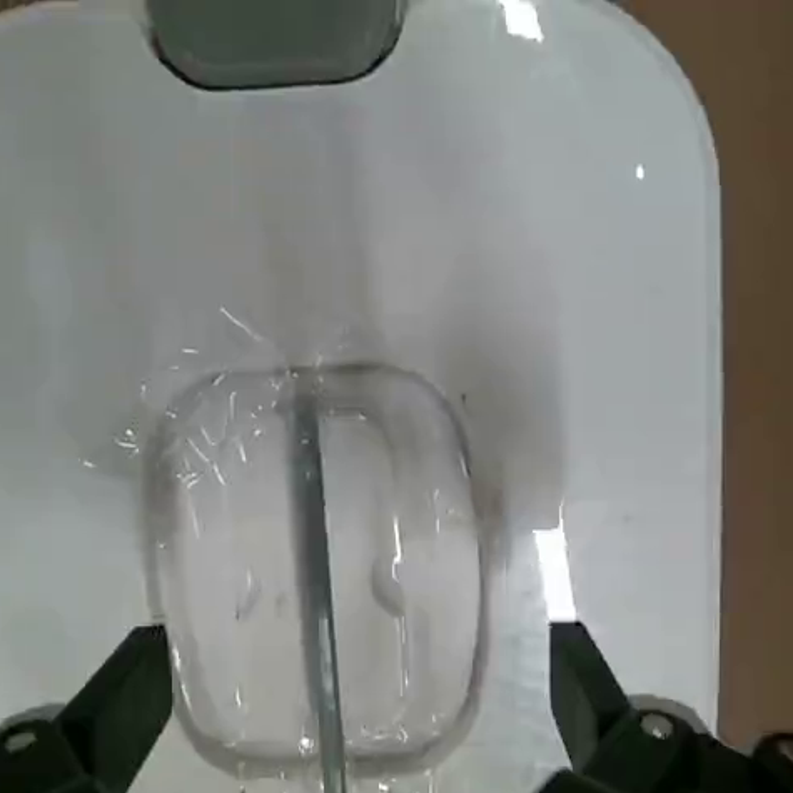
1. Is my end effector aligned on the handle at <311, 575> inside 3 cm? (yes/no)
Yes.
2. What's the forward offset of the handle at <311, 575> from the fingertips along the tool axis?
0.023 m.
